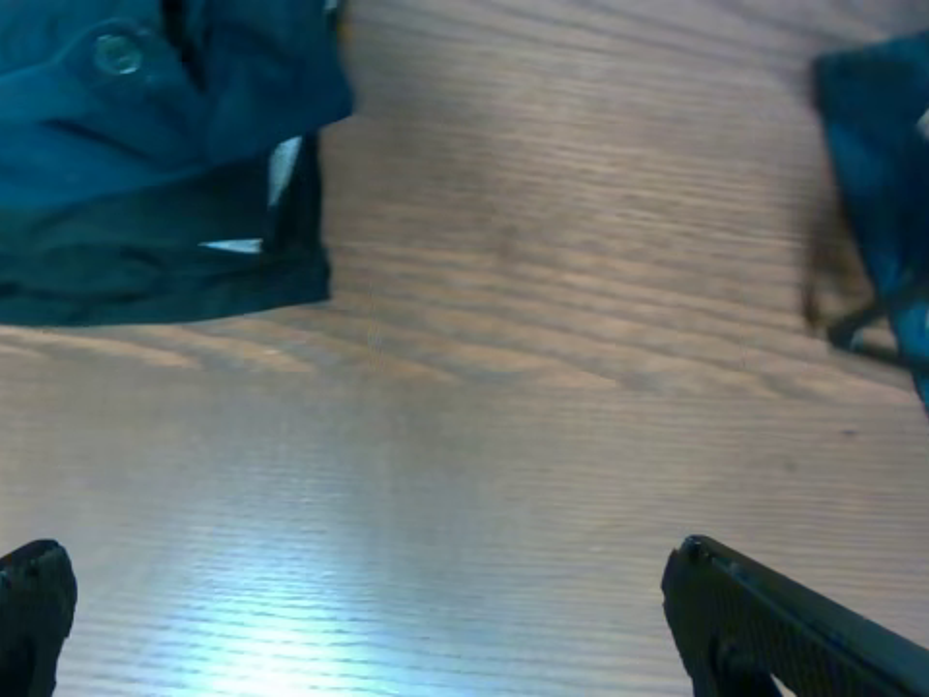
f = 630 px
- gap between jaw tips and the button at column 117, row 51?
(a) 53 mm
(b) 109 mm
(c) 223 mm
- c
